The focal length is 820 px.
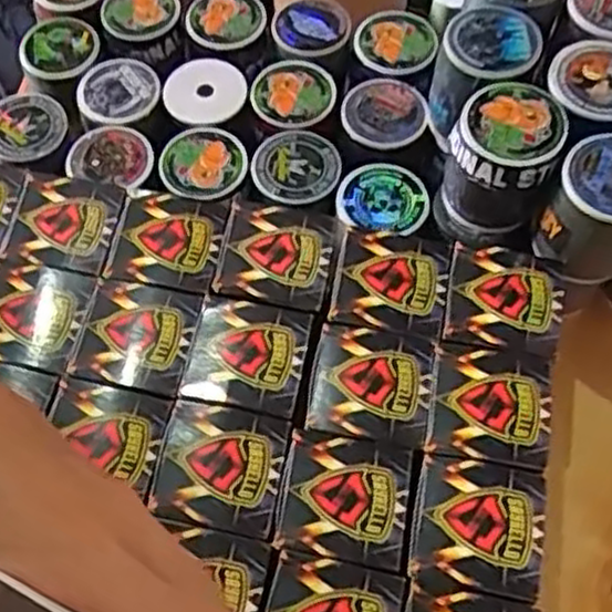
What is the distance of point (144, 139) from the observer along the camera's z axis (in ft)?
1.711

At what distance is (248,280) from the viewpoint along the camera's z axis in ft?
1.479

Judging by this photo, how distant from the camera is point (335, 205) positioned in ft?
1.642

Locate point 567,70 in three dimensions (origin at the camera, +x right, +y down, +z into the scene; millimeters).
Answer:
(142, -128, 466)

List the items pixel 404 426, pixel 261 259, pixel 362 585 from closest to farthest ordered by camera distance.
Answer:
pixel 362 585, pixel 404 426, pixel 261 259

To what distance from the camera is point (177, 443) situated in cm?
40.4

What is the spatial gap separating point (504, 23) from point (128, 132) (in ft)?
0.764

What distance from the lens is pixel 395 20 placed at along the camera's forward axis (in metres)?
0.565

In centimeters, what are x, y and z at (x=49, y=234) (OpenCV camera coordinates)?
(-14.7, -4.1, 46.5)

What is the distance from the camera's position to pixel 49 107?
21.16 inches

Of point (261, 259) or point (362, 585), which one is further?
point (261, 259)

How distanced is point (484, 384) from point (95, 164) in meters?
0.272

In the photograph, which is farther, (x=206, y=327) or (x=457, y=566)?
(x=206, y=327)

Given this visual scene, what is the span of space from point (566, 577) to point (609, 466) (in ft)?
0.231

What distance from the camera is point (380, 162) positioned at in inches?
20.21

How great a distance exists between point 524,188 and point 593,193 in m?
0.037

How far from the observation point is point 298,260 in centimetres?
45.8

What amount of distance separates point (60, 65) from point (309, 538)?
1.196 feet

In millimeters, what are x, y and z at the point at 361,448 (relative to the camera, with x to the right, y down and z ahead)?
(27, 71, 408)

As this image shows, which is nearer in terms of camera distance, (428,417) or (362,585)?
(362,585)

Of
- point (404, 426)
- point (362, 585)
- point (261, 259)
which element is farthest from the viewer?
point (261, 259)

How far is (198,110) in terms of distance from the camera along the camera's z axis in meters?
0.535

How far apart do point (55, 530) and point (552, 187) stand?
12.58 inches
